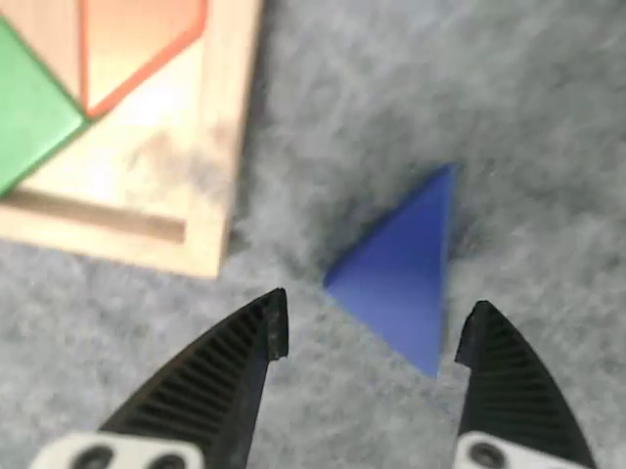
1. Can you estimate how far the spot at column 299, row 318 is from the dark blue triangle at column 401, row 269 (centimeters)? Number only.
3.9
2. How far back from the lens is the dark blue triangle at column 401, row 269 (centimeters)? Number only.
12.3
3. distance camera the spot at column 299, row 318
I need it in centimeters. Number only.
14.2
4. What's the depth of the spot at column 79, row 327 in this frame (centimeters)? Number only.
14.6
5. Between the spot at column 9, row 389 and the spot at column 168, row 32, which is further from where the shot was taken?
spot at column 9, row 389
